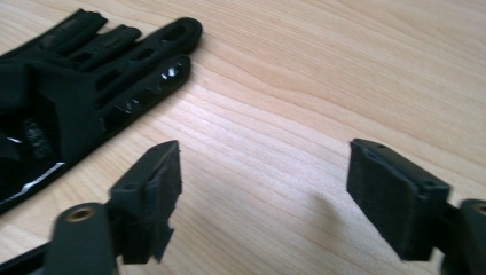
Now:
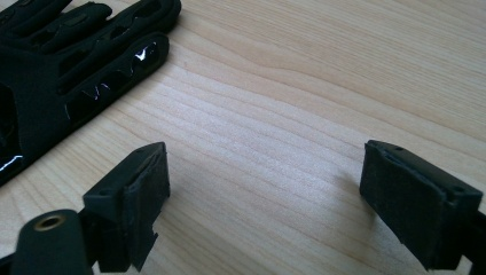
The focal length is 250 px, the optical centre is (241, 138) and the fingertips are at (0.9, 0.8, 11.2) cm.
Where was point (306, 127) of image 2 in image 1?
[314, 145]
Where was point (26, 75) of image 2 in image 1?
[68, 90]
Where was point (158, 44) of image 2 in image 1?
[183, 65]
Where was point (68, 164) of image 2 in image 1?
[102, 170]
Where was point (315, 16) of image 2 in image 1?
[324, 42]
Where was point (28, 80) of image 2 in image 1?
[69, 95]
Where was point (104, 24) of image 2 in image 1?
[135, 46]
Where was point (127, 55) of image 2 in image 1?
[156, 75]
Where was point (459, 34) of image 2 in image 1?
[456, 63]
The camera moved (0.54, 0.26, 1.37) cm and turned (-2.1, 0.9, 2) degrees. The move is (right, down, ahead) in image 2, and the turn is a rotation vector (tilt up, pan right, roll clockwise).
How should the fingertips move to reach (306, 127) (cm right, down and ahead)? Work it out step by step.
Same point in image 1: (314, 145)
Lens distortion: small
With the camera's turn undone = (314, 145) rotated by (2.1, -0.9, -2) degrees = (310, 133)
Shift in y = 133 - 127 = 6 px, too small to triangulate
Depth ≈ 11.8 cm
Right of the camera = (x - centre x) · depth / focal length = (306 - 241) · 11.8 / 250 = 3.1 cm
Down from the camera = (y - centre y) · depth / focal length = (127 - 138) · 11.8 / 250 = -0.5 cm
Offset = (right, down, depth) - fingertips = (3.1, -0.5, 11.8) - (0.9, 0.8, 11.2) = (2.2, -1.3, 0.6) cm
Is that point where the fingertips would close? maybe
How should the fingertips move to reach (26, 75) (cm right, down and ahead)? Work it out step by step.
Same point in image 1: (68, 90)
Lens distortion: small
With the camera's turn undone = (68, 90) rotated by (2.1, -0.9, -2) degrees = (59, 86)
Shift in x = 59 - 26 = 33 px
Pixels from centre = 59 - 241 = -182 px
Depth = (focal length · move right - pixels from centre · move ahead) / shift = (250 · 0.54 - (-182) · 1.37) / 33 = (135 - (-249.34)) / 33 = 384.34 / 33 = 11.6 cm
Right of the camera = (x - centre x) · depth / focal length = (26 - 241) · 11.6 / 250 = -10.0 cm
Down from the camera = (y - centre y) · depth / focal length = (75 - 138) · 11.6 / 250 = -2.9 cm
Offset = (right, down, depth) - fingertips = (-10.0, -2.9, 11.6) - (0.9, 0.8, 11.2) = (-10.9, -3.7, 0.4) cm
Is that point where the fingertips would close? no
